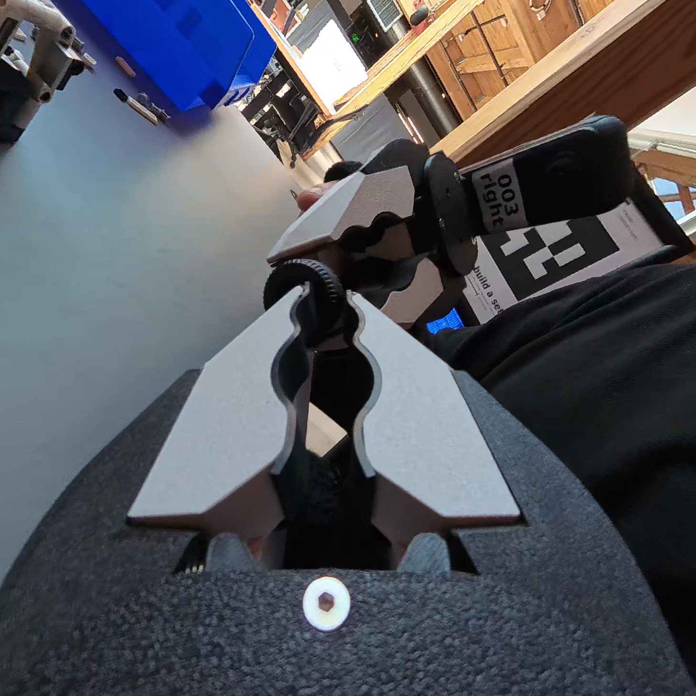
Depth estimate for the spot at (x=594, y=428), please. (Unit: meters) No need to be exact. 0.28 meters
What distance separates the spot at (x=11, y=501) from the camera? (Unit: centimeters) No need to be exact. 11 centimeters
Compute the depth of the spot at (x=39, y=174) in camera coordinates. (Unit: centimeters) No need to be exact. 18 centimeters
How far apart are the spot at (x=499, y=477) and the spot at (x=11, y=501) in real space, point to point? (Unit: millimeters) 130 millimeters
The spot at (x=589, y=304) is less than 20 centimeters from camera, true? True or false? false
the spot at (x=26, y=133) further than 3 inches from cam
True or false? true
